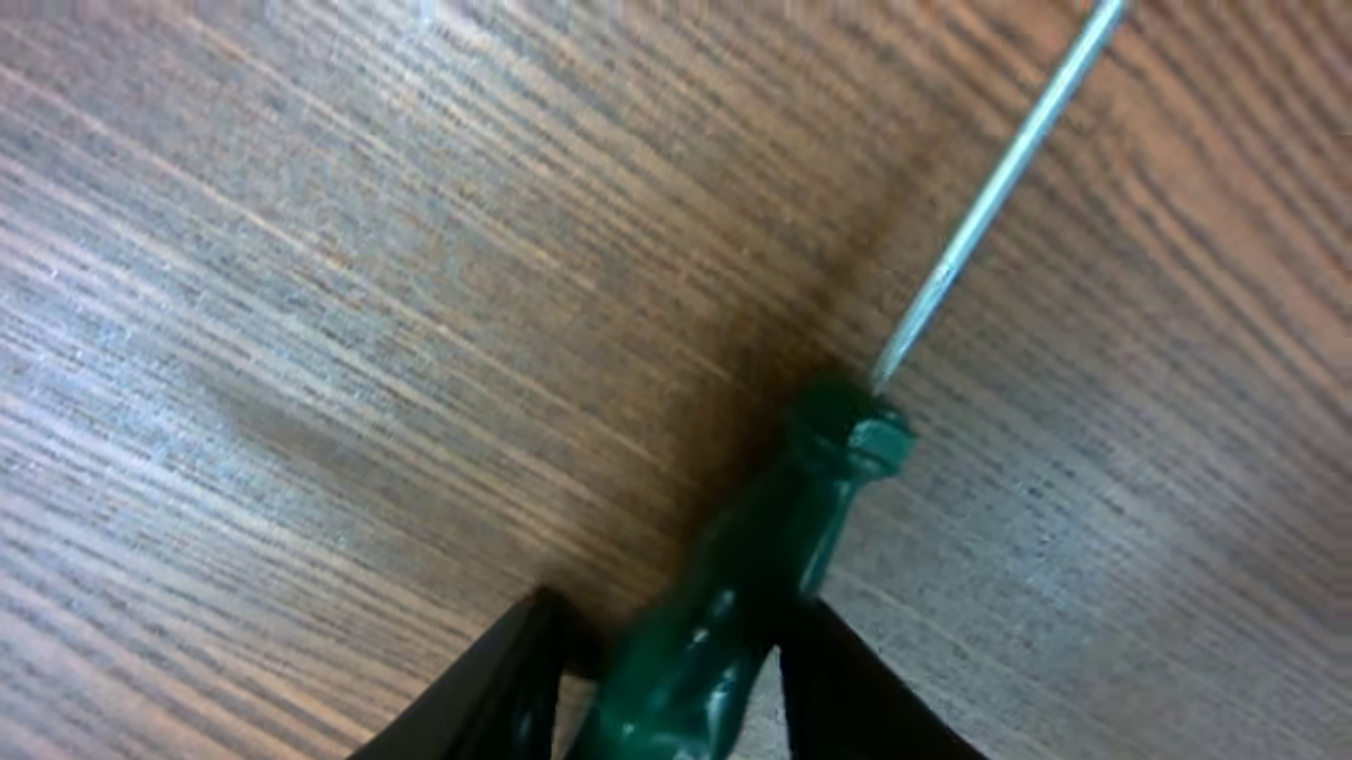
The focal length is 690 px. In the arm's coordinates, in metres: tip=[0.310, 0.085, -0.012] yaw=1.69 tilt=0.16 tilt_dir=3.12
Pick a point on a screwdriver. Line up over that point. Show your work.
Screwdriver: pixel (750, 571)
Going straight down, the gripper lands at: (670, 624)
Gap right in the image ≈ 0.010 m
Gap up in the image ≈ 0.013 m
Image right, in the arm's axes = (cos(yaw), sin(yaw)) = (cos(1.69), sin(1.69)) = (-0.119, 0.993)
Image up, in the arm's axes = (-sin(yaw), cos(yaw)) = (-0.993, -0.119)
Move = gap right × image right + gap up × image up = 0.010 × (-0.119, 0.993) + 0.013 × (-0.993, -0.119) = (-0.014, 0.008) m
New position = tip + move = (0.310, 0.085) + (-0.014, 0.008) = (0.296, 0.093) m
Distance to move = √((-0.014)² + 0.008²) = 0.016 m
Lined up already (within 0.02 m)? 0.016 < 0.02, so yes
